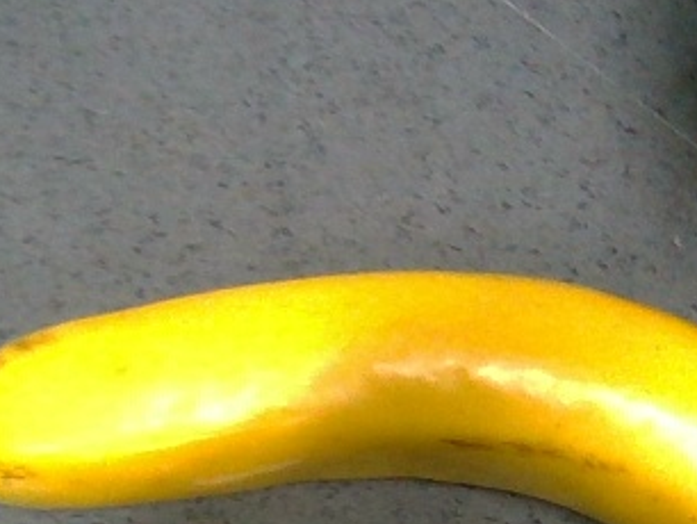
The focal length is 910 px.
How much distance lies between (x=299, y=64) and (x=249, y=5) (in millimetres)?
31

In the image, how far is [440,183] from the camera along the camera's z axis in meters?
0.229

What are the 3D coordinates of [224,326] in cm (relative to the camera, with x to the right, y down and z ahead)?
(-2.2, 1.1, 15.8)

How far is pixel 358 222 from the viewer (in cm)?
22.2

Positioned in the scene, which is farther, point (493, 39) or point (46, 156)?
point (493, 39)

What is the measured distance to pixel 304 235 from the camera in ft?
0.722

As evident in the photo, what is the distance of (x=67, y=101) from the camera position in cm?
25.1

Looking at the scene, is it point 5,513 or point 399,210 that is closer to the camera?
point 5,513

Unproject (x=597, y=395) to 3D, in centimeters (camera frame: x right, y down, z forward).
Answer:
(4.0, 2.2, 14.8)

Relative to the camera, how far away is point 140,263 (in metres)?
0.216

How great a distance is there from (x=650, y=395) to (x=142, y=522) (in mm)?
100

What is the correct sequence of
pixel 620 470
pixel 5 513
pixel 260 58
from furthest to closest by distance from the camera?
pixel 260 58
pixel 5 513
pixel 620 470

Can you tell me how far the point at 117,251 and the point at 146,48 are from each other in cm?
7.3

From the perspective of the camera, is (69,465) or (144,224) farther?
(144,224)

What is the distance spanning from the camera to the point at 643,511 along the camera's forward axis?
0.148m

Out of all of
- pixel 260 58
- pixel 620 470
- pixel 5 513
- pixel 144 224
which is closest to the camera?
pixel 620 470

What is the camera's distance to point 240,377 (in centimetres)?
15.3

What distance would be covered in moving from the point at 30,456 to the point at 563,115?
15.9 cm

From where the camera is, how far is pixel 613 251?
215 mm

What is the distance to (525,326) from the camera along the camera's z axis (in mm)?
154

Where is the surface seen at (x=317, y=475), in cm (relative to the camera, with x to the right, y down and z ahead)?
(-0.6, 3.9, 16.5)

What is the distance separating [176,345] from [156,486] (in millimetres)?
25

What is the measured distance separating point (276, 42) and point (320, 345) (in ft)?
0.438
